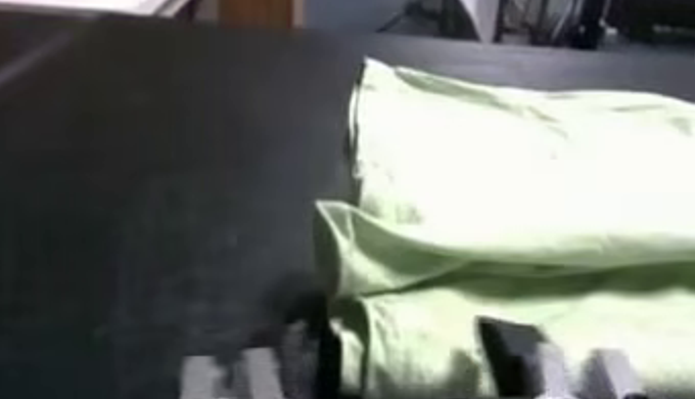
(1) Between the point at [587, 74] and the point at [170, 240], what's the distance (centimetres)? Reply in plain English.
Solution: distance from the point at [587, 74] to the point at [170, 240] is roughly 38.6 cm
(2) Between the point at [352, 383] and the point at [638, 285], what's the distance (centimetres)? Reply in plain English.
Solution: distance from the point at [352, 383] to the point at [638, 285] is roughly 12.5 cm
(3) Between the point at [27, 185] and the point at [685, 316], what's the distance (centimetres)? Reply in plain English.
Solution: distance from the point at [27, 185] to the point at [685, 316] is roughly 30.5 cm
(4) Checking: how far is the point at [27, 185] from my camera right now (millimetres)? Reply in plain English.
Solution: The point at [27, 185] sits 336 mm from the camera.
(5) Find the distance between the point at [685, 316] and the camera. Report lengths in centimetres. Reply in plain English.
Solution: The range from the camera to the point at [685, 316] is 25.8 cm.
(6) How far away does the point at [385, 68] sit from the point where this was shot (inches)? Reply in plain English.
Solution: Seen from the camera, the point at [385, 68] lies at a depth of 18.6 in.
